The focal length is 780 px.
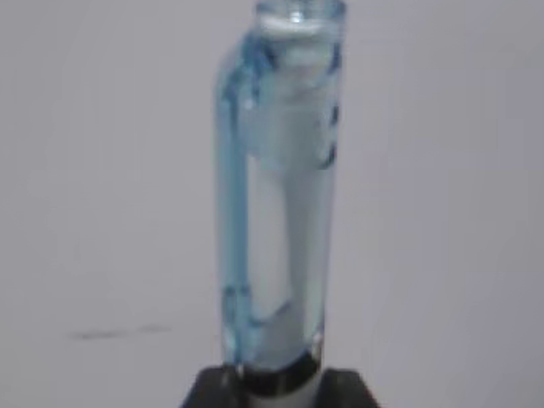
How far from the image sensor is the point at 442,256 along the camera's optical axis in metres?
0.374

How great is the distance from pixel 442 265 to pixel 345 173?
76 millimetres

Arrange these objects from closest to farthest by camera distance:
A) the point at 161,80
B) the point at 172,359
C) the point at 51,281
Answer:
the point at 161,80 → the point at 51,281 → the point at 172,359

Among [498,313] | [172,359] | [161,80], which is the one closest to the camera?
[161,80]

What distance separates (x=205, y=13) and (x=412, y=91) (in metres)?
0.094

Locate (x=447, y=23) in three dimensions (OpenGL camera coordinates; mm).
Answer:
(71, 74, -322)

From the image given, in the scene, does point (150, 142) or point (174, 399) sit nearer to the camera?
point (150, 142)

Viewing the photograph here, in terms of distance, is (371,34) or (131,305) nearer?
(371,34)

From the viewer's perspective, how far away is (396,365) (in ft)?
1.303

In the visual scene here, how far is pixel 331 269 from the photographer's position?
0.359 meters

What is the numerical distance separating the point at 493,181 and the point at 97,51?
188 millimetres

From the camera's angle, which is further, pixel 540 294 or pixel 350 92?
pixel 540 294

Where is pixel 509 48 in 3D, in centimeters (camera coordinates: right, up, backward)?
(10.0, 6.6, -33.5)

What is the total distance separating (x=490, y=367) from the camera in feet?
1.371

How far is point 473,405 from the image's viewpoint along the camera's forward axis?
0.427 meters

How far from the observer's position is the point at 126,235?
12.81 inches

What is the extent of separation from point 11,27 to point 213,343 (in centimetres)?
16.4

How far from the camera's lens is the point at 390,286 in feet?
1.225

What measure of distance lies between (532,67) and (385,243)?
10.0 cm

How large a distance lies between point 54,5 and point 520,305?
0.884 feet

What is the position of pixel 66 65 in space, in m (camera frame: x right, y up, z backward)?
(-0.076, 0.051, -0.289)

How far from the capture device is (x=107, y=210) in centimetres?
31.8

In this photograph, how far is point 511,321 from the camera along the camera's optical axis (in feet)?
1.335
